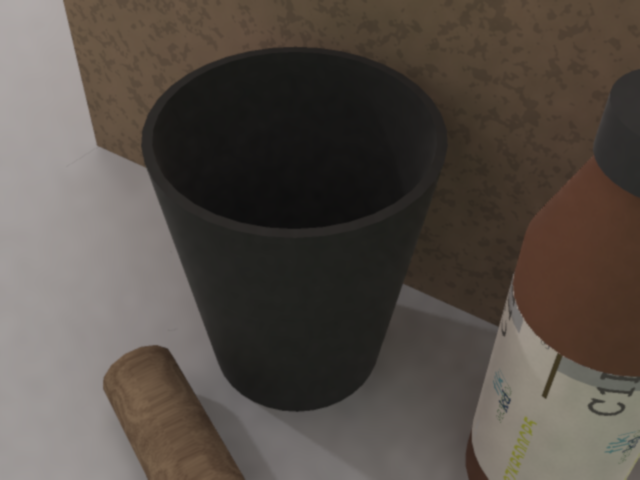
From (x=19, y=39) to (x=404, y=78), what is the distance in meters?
0.27

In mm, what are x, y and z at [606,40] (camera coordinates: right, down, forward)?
(74, -52, 209)

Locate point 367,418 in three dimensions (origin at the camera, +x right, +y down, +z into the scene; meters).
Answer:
(0.016, 0.060, 0.272)

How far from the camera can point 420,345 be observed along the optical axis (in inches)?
11.58

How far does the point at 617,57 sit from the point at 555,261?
66mm

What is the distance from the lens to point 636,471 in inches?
10.23

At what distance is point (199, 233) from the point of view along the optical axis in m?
0.21

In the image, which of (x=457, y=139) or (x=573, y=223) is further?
(x=457, y=139)

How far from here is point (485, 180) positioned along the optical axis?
0.26m

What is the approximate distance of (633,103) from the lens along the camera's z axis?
0.16 metres

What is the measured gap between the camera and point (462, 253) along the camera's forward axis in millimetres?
287

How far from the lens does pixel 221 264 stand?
213 mm

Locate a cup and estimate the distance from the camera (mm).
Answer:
(295, 173), 281 mm

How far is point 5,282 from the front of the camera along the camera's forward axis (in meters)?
0.31

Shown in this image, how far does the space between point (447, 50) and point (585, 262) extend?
91 mm

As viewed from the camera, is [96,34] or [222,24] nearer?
[222,24]

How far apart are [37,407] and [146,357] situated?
4.8 centimetres
